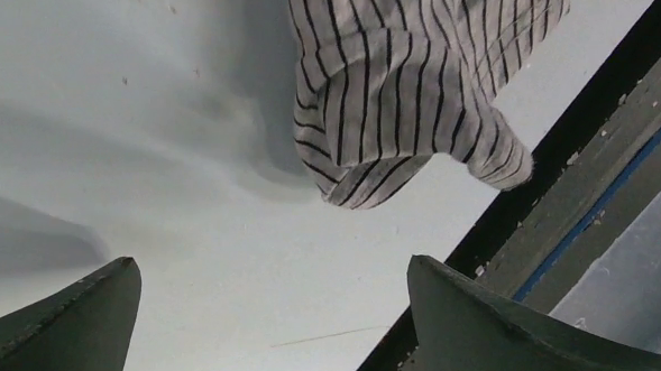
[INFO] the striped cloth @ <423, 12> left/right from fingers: Right: 41 millimetres.
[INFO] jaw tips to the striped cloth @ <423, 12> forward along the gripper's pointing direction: 42 millimetres.
